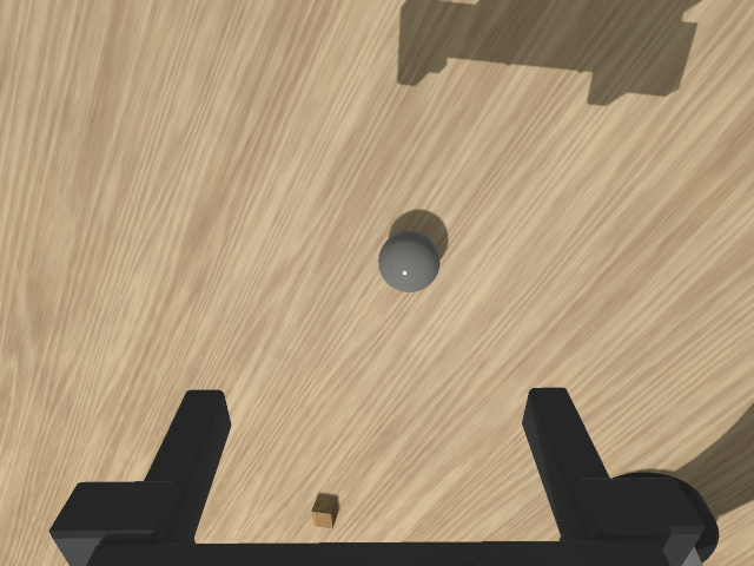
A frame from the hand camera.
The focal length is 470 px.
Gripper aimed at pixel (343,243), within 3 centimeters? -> Nope
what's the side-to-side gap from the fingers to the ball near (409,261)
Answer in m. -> 0.020 meters right
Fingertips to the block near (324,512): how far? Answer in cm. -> 32.7 centimeters
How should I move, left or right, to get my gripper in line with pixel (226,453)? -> Left
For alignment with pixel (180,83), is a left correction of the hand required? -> Yep
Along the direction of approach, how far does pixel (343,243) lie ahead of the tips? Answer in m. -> 0.196 meters
